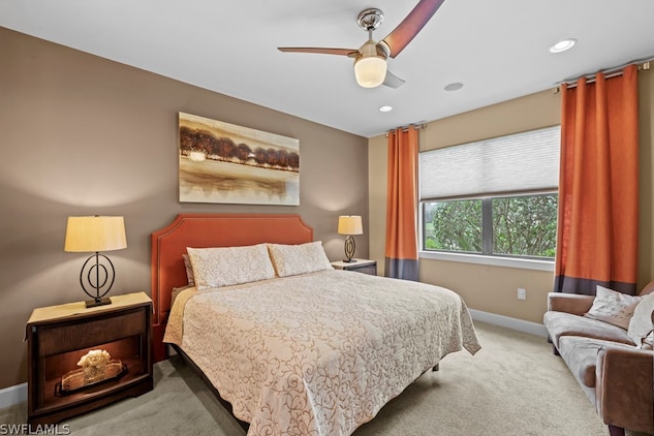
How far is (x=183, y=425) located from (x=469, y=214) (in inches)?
153

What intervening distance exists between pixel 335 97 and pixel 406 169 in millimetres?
1678

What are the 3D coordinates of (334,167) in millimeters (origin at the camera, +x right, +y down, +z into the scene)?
(115, -796, 4462)

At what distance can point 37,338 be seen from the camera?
182 centimetres

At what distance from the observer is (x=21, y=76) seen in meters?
2.15

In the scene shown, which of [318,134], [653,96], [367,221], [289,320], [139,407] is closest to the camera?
[289,320]

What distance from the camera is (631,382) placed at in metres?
1.50

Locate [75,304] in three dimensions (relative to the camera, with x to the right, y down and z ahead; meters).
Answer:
(-1.94, 0.67, 2.18)

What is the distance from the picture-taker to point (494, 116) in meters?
3.59

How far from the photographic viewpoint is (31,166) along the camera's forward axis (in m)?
2.18

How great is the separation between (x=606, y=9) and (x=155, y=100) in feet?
12.3

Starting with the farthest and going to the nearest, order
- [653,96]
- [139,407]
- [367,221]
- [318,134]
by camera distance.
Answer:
[367,221], [318,134], [653,96], [139,407]

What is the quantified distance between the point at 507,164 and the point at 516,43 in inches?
61.6

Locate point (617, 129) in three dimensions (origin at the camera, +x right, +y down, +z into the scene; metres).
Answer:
(2.81, -0.85, 2.71)

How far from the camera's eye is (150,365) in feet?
7.32

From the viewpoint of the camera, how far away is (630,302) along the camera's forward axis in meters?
2.34

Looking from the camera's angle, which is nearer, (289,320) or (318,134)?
(289,320)

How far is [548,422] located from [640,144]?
8.81 feet

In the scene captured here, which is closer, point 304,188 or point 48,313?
point 48,313

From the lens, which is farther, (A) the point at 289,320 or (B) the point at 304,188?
(B) the point at 304,188

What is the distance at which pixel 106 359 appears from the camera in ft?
7.37

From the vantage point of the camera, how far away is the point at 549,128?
3.19 meters

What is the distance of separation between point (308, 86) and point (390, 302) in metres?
2.38
